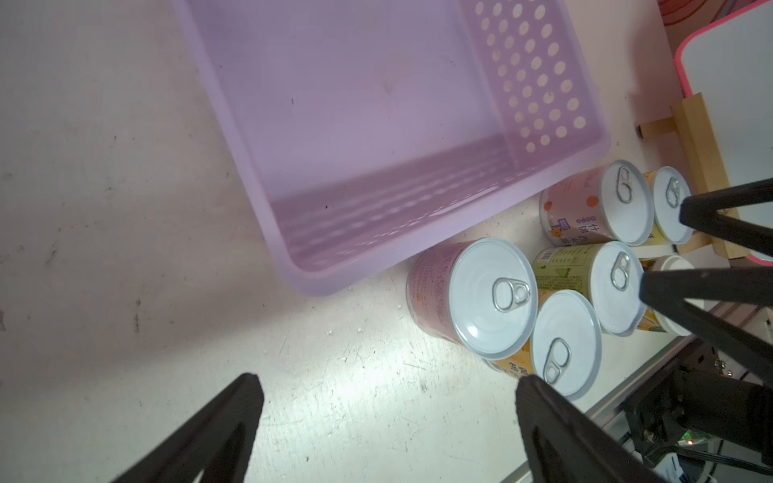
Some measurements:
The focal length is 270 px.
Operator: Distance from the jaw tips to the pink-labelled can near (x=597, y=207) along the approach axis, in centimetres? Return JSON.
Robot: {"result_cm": 15.8}
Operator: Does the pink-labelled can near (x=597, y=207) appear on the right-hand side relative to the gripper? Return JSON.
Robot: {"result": true}
